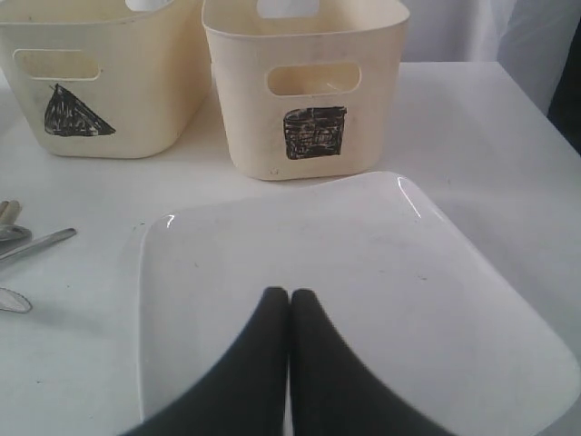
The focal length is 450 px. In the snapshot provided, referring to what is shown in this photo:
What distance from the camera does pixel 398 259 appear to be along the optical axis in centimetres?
36.6

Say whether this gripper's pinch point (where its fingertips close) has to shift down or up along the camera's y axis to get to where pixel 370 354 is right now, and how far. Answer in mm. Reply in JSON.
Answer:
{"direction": "down", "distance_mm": 71}

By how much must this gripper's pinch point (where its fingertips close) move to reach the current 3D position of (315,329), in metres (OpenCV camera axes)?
(0.006, -0.005, -0.028)

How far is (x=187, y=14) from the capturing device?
50.8cm

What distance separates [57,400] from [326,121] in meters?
0.30

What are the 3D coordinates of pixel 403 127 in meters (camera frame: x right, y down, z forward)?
(0.140, -0.087, 0.549)

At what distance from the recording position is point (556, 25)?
73.4 centimetres

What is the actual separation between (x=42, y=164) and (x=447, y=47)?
67.7 cm

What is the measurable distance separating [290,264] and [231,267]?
0.05m

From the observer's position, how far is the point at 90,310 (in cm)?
34.2

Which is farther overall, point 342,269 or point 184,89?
point 184,89

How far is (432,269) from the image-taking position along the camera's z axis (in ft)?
1.17

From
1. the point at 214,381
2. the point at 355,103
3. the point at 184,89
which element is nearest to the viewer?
the point at 214,381

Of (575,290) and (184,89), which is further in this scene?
(184,89)

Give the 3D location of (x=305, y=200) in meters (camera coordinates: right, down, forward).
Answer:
(0.016, 0.002, 0.431)

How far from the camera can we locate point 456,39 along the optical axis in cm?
80.1

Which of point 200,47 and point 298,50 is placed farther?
point 200,47

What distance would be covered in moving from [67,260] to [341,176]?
27.0 centimetres

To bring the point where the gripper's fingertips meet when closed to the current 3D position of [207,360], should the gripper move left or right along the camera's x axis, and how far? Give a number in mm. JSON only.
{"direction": "left", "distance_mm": 54}

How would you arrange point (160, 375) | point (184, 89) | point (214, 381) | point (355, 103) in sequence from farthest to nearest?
point (184, 89)
point (355, 103)
point (160, 375)
point (214, 381)

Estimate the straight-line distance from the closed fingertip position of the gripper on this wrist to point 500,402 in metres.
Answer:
0.21

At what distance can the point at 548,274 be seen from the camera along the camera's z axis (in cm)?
34.6

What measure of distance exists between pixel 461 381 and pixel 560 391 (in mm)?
56

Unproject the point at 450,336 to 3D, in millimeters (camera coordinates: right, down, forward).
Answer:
(109, 93, 305)

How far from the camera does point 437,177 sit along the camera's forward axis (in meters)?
0.46

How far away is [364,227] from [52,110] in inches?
13.34

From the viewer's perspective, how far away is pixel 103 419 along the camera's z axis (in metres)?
0.27
